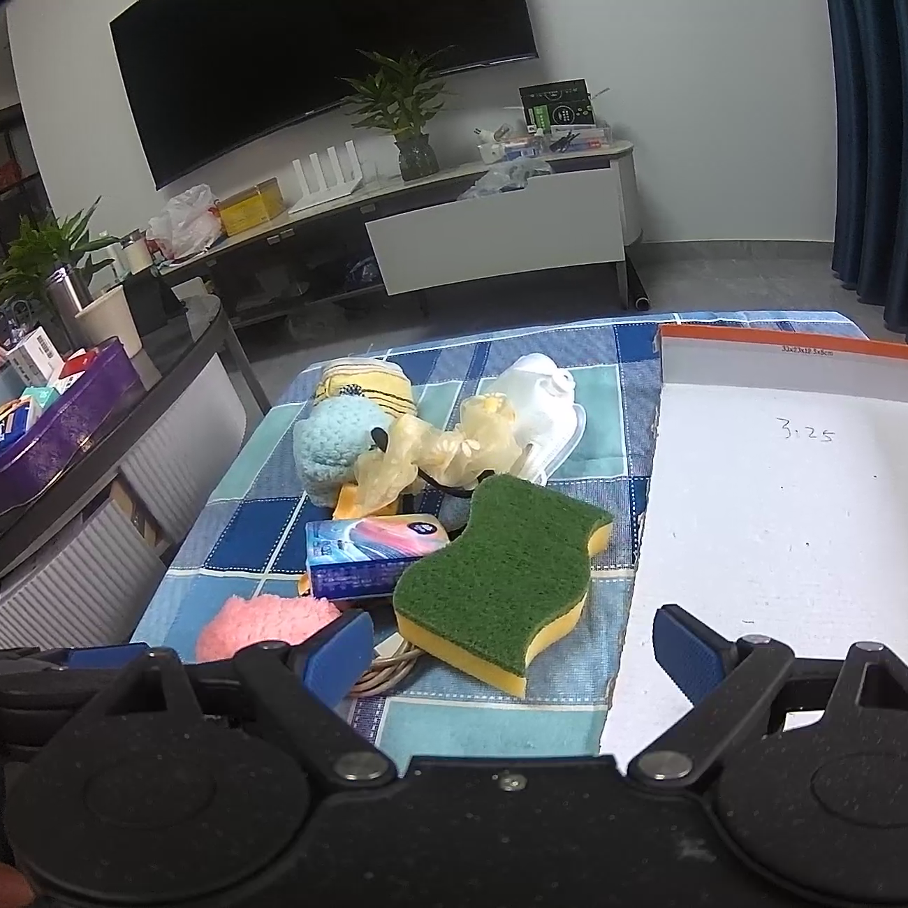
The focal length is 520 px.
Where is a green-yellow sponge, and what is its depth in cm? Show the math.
Location: (495, 597)
Endpoints: (446, 546), (581, 614)
Size in the image = √((581 - 446)² + (614 - 546)²) = 151 px
Real size ≈ 6.8 cm
Distance = focal length · real size / size in the image = 520 · 6.8 / 151 = 23.4 cm
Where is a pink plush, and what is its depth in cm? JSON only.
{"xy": [243, 622], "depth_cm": 19.6}
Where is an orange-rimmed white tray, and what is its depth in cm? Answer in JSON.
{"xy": [837, 493], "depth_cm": 26.5}
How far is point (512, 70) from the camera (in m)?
1.142
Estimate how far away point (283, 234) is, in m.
1.234
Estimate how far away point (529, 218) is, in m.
1.081
